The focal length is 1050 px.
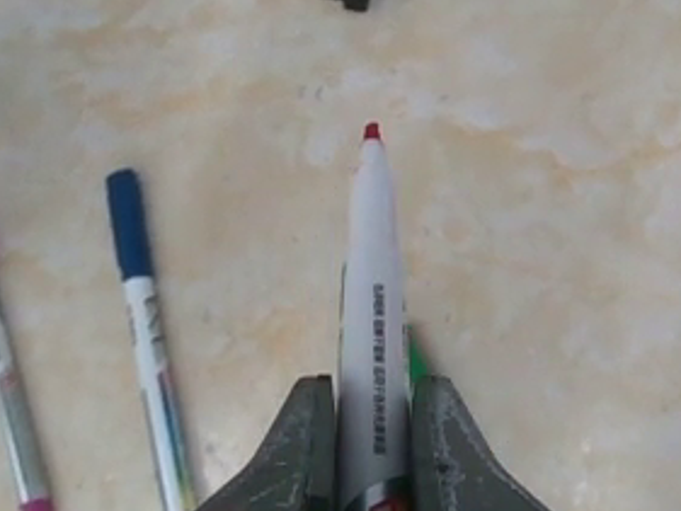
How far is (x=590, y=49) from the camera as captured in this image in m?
0.34

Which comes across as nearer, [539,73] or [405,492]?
[405,492]

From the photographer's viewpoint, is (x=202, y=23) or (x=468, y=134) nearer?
(x=468, y=134)

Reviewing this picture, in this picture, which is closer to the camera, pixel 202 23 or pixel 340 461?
pixel 340 461

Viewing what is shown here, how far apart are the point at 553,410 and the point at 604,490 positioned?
0.03m

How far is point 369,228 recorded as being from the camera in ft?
0.55

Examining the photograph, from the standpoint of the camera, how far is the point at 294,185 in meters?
0.37

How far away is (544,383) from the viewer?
0.33 meters

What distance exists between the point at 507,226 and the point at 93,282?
0.16m

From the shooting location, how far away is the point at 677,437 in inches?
12.06

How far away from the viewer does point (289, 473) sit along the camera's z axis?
100 millimetres

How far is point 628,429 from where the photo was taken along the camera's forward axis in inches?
12.28

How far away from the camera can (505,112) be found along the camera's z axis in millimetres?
350

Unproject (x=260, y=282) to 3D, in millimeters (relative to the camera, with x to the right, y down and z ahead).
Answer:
(-27, 9, 369)

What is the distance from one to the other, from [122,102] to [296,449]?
322 millimetres

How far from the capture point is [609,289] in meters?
0.32

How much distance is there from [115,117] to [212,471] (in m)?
0.14

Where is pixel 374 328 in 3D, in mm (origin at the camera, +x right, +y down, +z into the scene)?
(5, 10, 150)

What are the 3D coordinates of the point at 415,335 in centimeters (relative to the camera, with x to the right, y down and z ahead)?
(2.6, 2.7, 35.1)

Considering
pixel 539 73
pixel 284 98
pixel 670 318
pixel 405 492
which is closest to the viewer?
pixel 405 492

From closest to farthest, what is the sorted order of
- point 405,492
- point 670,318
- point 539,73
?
point 405,492 < point 670,318 < point 539,73

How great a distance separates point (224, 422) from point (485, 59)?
0.15 m
